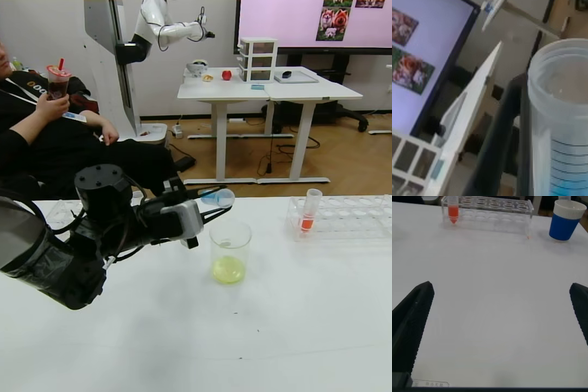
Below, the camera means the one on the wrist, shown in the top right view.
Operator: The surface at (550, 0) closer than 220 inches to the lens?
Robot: yes
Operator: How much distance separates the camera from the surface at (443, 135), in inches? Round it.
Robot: around 81 inches
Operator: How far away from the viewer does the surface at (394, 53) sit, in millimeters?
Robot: around 3072 millimeters
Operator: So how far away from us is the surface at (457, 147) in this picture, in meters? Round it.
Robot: around 1.52 meters
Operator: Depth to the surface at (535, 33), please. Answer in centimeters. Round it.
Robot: around 421 centimeters
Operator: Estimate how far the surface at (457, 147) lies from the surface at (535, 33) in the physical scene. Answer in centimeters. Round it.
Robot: around 293 centimeters
